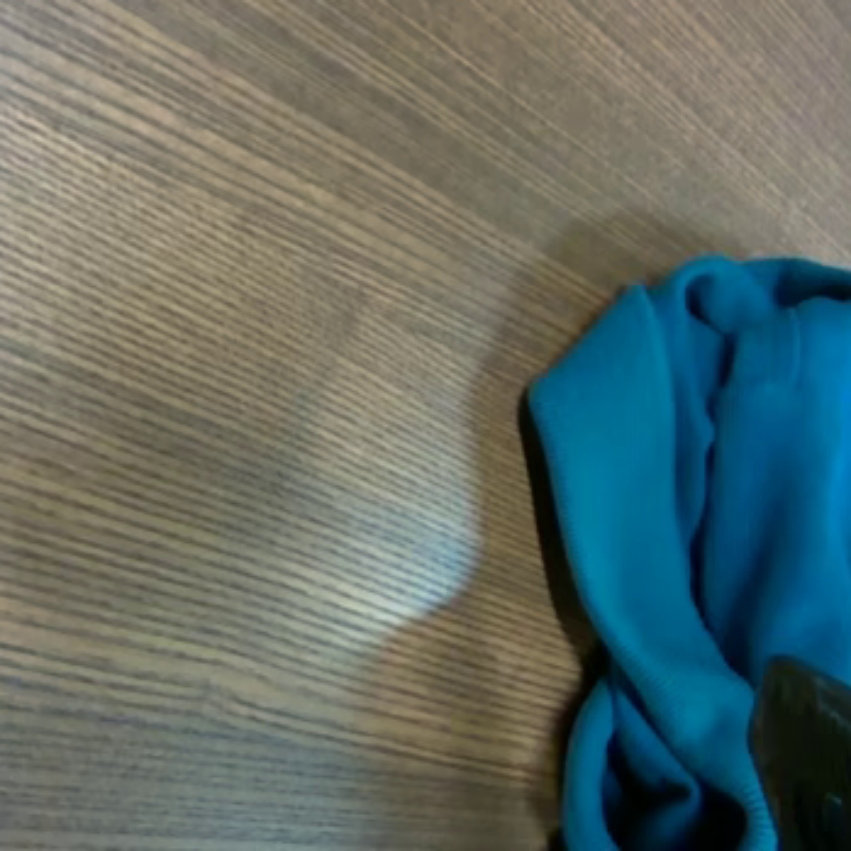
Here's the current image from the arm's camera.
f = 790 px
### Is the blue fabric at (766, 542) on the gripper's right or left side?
Right

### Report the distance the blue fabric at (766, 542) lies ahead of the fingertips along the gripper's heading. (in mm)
Approx. 100 millimeters

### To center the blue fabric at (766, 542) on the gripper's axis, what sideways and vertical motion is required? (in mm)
Right by 103 millimeters and down by 49 millimeters

